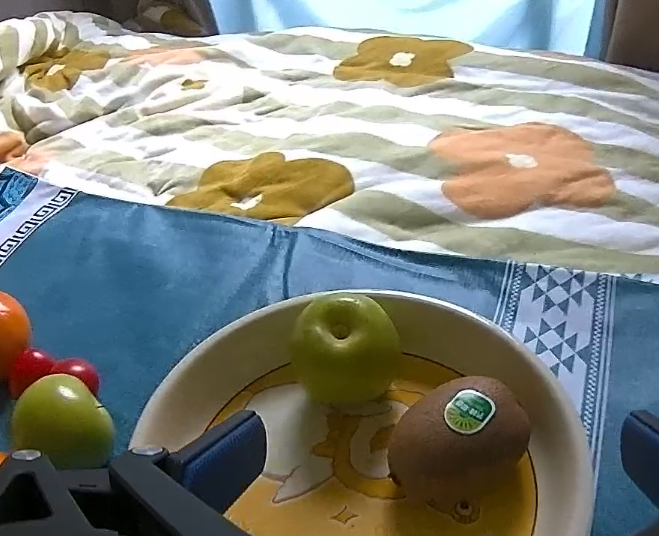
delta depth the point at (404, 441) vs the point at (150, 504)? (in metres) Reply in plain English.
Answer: 0.152 m, approximately.
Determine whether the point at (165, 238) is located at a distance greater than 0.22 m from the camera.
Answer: yes
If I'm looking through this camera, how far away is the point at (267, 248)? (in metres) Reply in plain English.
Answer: Roughly 0.397 m from the viewpoint.
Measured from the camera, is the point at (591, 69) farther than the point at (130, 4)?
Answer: no
